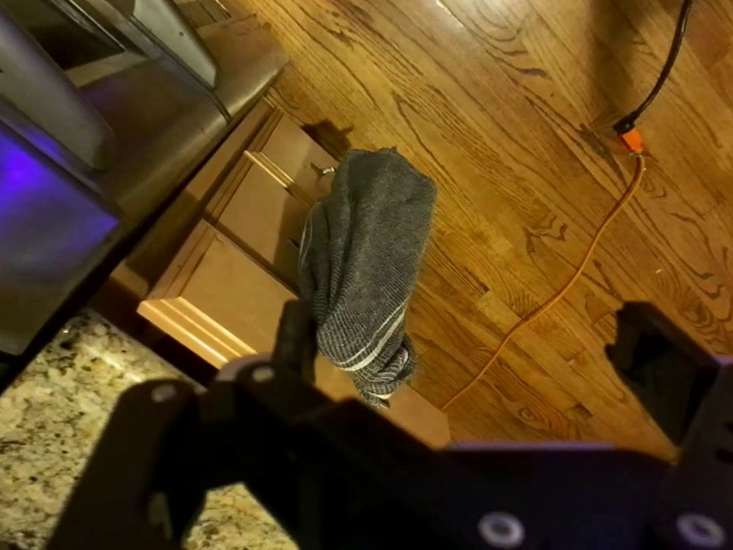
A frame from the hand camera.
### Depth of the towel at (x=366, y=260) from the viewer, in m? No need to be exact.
Roughly 0.56 metres

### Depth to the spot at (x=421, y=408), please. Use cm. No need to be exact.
Roughly 54 centimetres

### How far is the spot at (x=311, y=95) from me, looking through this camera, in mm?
Roughly 1159 millimetres

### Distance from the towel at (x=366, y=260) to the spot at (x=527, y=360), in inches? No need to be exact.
Roughly 41 inches

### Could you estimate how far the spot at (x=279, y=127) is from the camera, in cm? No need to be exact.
Roughly 95 centimetres

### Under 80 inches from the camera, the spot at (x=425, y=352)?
Yes

